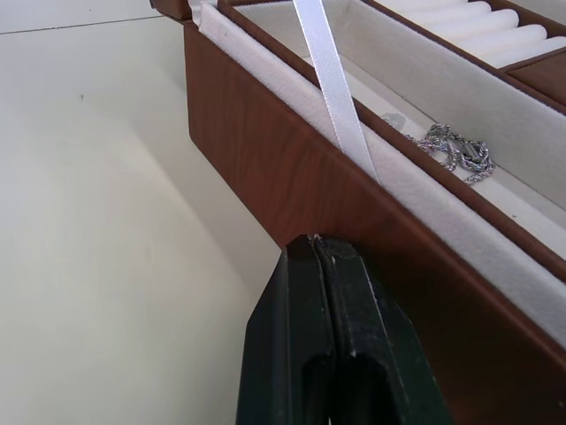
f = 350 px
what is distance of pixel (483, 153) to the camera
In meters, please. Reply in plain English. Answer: That's 0.164m.
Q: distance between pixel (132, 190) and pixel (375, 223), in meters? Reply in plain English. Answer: Estimated: 0.107m.
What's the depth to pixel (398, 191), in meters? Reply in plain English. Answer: 0.078m.
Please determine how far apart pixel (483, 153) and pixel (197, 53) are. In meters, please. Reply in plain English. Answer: My estimate is 0.135m.
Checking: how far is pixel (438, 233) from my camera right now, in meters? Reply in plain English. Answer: 0.075m.
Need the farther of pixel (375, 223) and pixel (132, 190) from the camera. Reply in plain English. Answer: I'd go with pixel (132, 190).
